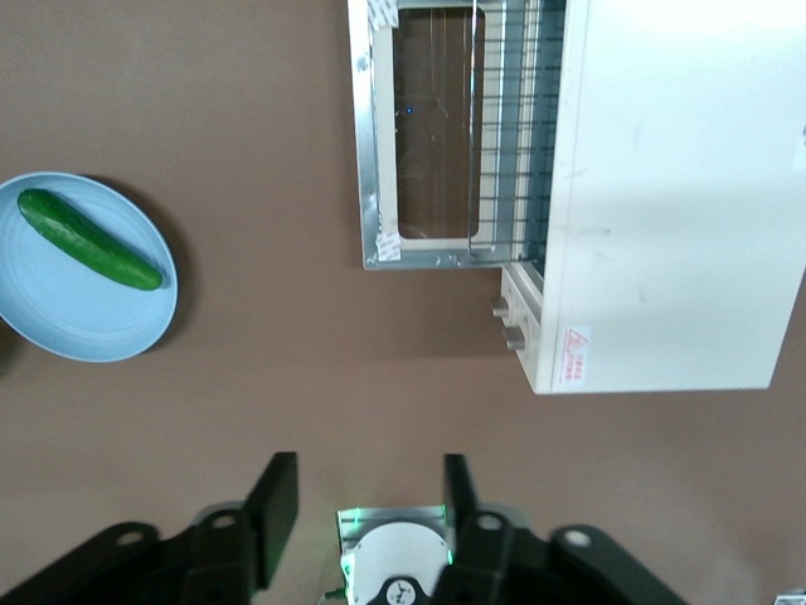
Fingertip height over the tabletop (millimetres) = 431
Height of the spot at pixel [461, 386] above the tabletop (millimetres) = 0
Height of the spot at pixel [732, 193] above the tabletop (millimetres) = 210
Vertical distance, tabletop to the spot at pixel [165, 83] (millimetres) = 0
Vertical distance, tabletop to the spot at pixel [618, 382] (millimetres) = 207
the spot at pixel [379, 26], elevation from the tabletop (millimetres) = 35
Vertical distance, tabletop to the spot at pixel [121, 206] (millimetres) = 15
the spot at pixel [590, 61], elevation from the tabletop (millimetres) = 208
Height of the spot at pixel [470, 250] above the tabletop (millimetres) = 38
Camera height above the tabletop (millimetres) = 555
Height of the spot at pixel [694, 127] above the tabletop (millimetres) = 210
